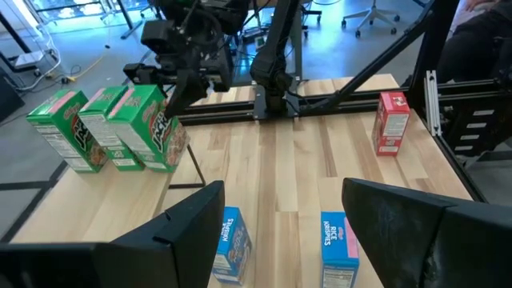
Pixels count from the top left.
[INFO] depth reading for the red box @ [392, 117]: 500 millimetres
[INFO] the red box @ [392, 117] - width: 63 millimetres
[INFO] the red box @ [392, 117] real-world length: 136 millimetres
